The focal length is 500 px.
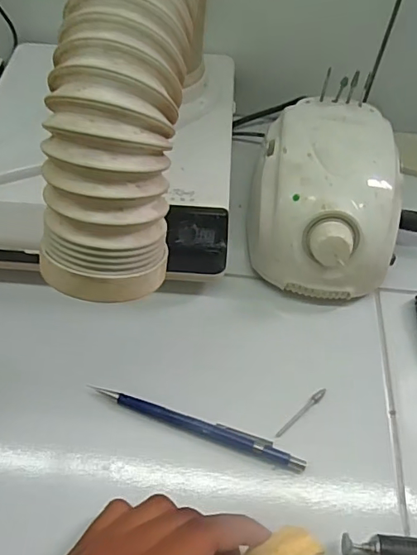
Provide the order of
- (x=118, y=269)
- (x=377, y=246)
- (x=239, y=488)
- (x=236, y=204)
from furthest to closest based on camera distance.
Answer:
(x=236, y=204) > (x=377, y=246) > (x=239, y=488) > (x=118, y=269)

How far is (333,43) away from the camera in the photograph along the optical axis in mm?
464

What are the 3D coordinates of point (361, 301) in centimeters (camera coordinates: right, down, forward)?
(11.5, 1.8, 37.6)

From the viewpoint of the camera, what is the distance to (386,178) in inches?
13.57

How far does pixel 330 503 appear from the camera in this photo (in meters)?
0.295

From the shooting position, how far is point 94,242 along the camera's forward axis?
0.222 meters

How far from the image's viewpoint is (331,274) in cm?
34.9

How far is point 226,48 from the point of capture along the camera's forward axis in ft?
1.498

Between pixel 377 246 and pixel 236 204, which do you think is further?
pixel 236 204

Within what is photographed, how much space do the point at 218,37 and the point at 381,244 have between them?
249 mm

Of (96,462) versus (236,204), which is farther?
(236,204)

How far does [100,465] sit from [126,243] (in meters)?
0.153

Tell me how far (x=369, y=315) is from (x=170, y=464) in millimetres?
177

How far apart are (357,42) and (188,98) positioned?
19.5 centimetres

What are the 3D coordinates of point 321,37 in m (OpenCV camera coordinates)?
(0.105, -0.224, 0.464)

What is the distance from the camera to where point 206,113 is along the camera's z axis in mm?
383

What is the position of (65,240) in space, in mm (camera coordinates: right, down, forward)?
(-64, -17, 224)

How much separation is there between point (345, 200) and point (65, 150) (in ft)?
0.655

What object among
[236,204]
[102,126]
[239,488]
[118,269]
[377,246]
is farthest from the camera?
[236,204]

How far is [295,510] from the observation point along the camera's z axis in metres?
0.290

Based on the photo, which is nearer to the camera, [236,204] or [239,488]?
[239,488]

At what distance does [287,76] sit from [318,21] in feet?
0.180

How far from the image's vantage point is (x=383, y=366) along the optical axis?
1.133 feet
